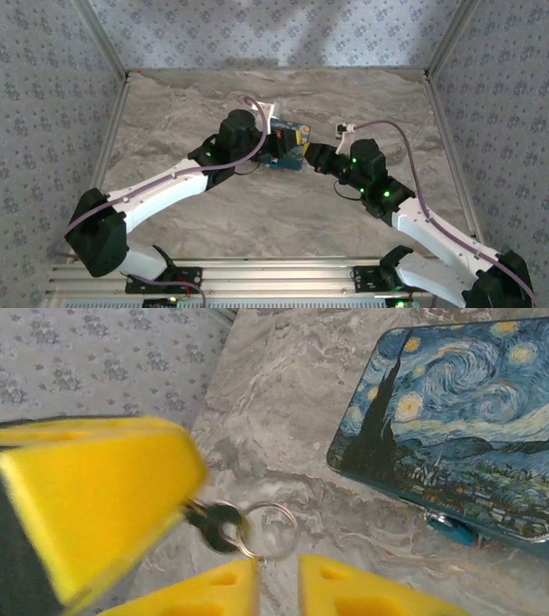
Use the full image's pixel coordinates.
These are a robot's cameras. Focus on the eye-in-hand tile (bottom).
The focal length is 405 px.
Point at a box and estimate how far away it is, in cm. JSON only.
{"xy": [480, 429], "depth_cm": 23.5}
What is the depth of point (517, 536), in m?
0.20
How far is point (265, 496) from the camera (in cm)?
49.7
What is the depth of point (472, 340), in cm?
26.7
